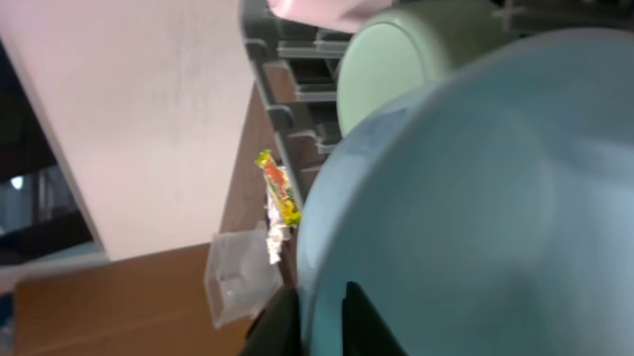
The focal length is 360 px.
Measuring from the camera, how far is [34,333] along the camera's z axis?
102.9cm

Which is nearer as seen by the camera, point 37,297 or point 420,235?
point 420,235

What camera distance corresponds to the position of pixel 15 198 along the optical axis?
0.845 meters

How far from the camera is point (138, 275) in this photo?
3.934 feet

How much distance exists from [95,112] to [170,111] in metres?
0.126

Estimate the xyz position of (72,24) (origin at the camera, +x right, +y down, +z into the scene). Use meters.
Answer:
(-0.338, -0.213, 0.498)

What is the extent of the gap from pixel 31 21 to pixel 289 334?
1.984 ft

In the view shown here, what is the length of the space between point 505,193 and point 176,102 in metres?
0.663

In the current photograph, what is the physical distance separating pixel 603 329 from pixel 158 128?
29.49 inches

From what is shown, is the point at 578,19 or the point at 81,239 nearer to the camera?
the point at 578,19

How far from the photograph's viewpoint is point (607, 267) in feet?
0.419

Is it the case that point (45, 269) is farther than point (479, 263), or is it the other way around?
point (45, 269)

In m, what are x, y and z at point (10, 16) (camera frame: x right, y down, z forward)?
(-0.396, -0.209, 0.466)

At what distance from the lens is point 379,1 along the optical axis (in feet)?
0.908

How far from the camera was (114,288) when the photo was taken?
3.794ft

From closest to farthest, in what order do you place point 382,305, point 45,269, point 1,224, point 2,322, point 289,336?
point 289,336
point 382,305
point 1,224
point 2,322
point 45,269

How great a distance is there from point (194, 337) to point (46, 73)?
2.960ft

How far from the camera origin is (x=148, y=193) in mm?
918

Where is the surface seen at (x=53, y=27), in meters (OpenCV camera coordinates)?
(-0.361, -0.206, 0.493)

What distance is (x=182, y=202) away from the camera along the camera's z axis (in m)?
1.011

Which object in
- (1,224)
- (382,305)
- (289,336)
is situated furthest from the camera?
(1,224)

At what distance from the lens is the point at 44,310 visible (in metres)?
1.064

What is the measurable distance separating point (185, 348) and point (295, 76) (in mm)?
1055
